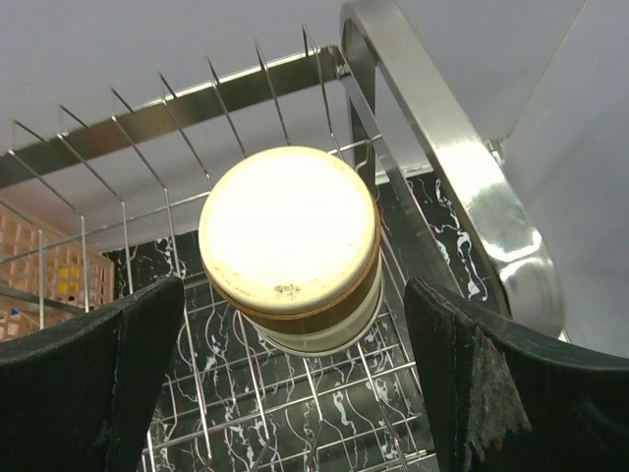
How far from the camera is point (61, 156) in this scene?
0.255 metres

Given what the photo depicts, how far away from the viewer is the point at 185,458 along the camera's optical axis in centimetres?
49.6

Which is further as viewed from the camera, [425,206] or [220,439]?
[425,206]

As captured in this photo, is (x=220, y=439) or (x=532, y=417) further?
(x=220, y=439)

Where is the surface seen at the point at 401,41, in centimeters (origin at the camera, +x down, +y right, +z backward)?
(-9.0, 3.9, -17.4)

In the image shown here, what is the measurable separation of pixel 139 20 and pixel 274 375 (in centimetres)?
43.3

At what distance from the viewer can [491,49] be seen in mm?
444

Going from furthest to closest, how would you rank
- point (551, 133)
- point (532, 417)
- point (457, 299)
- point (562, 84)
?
point (551, 133) → point (562, 84) → point (457, 299) → point (532, 417)

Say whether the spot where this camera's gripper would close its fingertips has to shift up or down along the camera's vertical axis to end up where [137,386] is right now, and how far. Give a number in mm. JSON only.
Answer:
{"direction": "down", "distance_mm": 24}

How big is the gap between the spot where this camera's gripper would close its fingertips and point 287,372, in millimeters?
409

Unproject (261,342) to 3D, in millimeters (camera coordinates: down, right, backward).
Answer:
(144, -75, -541)

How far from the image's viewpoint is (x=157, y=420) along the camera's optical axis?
1.687ft

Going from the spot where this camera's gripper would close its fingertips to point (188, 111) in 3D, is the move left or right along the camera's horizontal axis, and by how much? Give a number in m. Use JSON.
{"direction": "left", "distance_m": 0.076}

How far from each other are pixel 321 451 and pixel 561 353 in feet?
1.573

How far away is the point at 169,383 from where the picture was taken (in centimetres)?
53.2

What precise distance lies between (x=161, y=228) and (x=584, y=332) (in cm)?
62.1

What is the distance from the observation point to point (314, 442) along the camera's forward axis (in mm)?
480

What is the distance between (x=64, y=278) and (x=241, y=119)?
13.60 inches

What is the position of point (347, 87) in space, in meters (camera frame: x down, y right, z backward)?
(-0.103, 0.022, -0.260)

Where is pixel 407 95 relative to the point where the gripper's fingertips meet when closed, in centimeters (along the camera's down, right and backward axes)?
(-7.7, 4.7, -1.3)

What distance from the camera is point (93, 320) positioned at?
94 mm

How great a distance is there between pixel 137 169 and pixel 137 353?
45.7 centimetres

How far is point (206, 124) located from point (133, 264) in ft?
0.913

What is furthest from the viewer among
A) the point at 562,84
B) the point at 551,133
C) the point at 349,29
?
the point at 551,133

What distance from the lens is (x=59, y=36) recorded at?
13.34 inches

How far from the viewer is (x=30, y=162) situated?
253 millimetres
